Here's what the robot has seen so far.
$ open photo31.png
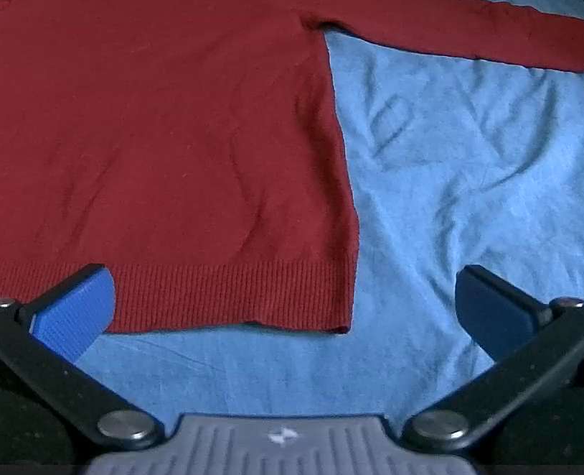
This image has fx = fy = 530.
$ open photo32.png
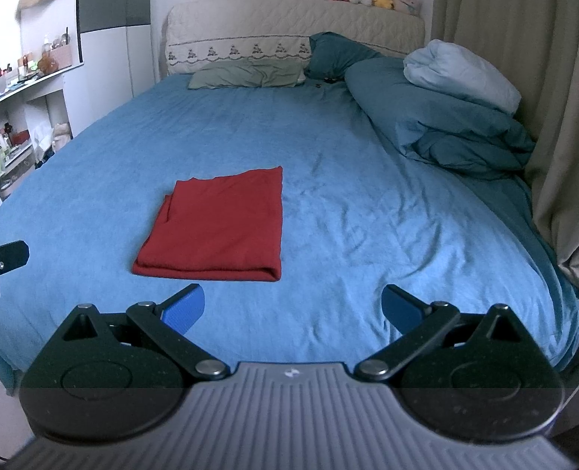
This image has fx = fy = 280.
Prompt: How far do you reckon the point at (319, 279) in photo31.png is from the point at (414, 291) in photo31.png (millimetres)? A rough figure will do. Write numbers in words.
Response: Sixty-four millimetres.

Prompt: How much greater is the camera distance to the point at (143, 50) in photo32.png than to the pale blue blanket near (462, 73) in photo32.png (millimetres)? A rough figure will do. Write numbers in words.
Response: Eight hundred thirty-seven millimetres.

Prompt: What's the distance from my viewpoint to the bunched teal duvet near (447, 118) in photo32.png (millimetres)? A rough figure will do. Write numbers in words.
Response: Six hundred forty-two millimetres.

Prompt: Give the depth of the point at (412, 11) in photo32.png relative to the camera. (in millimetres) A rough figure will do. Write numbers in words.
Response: One thousand three hundred twenty-two millimetres.

